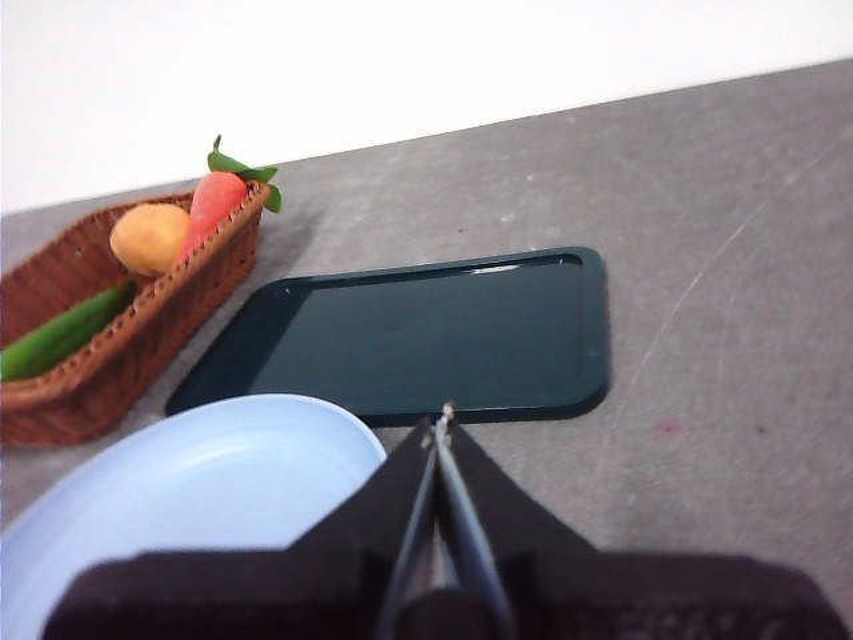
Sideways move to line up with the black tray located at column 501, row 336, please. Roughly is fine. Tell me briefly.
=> Something like 38 millimeters to the right.
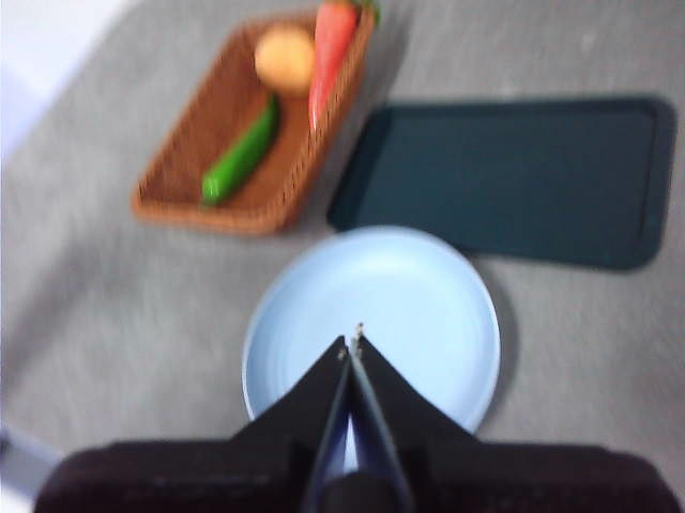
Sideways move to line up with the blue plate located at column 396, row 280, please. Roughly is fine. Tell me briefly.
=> Something like 37 millimeters to the right.
